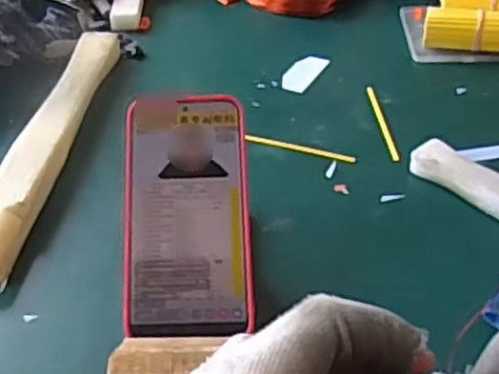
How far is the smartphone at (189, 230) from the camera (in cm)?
46.9
